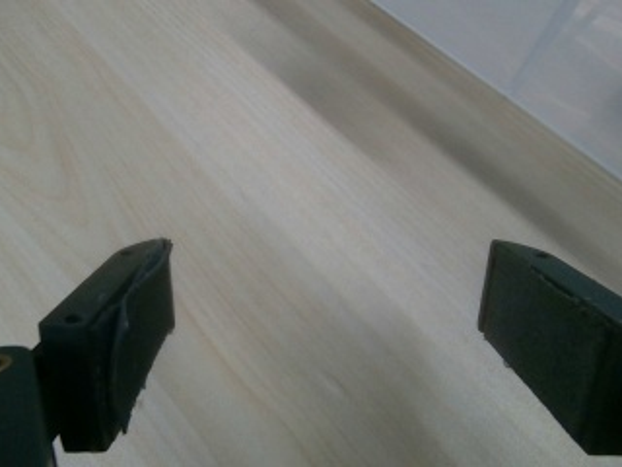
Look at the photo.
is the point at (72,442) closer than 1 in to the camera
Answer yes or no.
No

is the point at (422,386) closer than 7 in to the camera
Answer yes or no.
Yes

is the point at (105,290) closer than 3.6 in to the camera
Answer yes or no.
Yes

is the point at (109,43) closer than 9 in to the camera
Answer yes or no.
Yes

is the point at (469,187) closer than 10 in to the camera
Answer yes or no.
Yes

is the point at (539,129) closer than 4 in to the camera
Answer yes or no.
No

